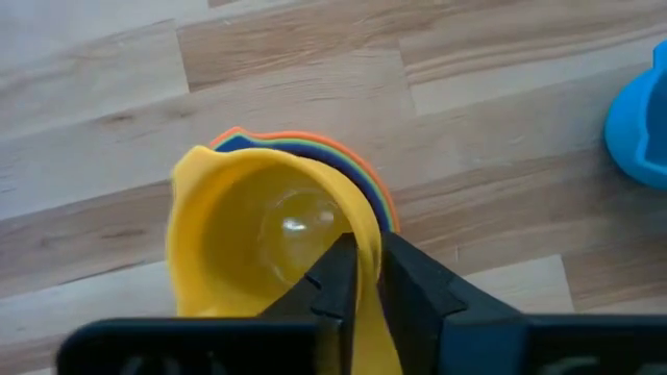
**Question:** Along the gripper's forward direction, how far do the fingertips have left to the yellow cup? Measure in centimetres.
**Answer:** About 2.6 centimetres.

**Question:** Camera view: the yellow cup left or right of the gripper?
**Answer:** Left.

